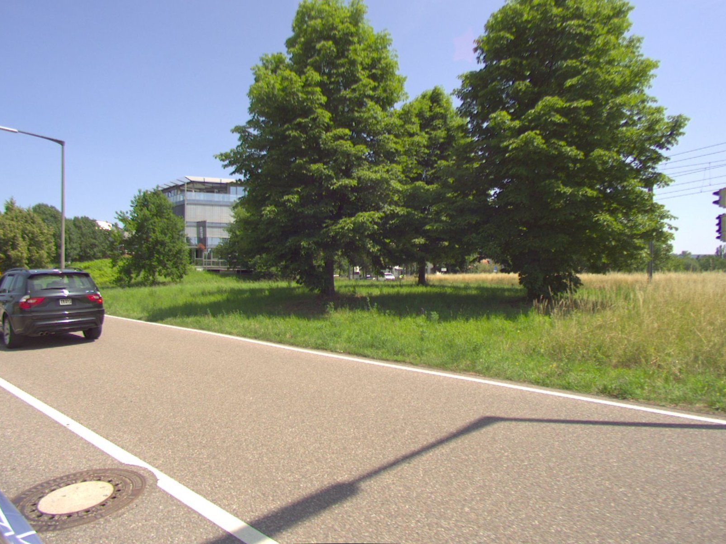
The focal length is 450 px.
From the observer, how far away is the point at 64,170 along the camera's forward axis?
24.6 metres

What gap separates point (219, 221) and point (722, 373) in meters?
69.7

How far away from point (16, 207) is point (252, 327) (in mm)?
54131

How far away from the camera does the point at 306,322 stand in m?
12.7

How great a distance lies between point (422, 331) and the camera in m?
9.99

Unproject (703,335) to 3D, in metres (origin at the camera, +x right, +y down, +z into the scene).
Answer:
(5.52, 1.00, 7.55)

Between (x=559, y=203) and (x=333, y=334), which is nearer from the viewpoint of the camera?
(x=333, y=334)

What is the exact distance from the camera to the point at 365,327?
34.9ft

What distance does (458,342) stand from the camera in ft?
27.1

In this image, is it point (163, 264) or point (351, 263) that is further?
point (163, 264)

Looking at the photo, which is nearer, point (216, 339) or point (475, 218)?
point (216, 339)

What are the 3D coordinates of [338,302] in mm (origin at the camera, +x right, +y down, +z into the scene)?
(-900, 1043, 16157)

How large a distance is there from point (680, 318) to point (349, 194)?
29.9 feet

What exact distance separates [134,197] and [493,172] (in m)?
41.2

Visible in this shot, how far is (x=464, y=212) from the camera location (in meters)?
14.6

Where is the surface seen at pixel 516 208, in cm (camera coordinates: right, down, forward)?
(474, -191, 1416)

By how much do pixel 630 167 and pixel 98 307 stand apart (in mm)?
13420

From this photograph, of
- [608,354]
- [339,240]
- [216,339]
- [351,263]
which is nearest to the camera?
[608,354]

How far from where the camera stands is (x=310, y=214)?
14034mm

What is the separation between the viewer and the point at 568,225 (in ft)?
48.7

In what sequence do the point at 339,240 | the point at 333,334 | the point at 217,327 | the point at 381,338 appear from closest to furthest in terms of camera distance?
the point at 381,338
the point at 333,334
the point at 217,327
the point at 339,240

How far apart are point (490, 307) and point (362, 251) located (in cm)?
576

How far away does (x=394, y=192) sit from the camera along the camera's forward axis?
15.5 metres
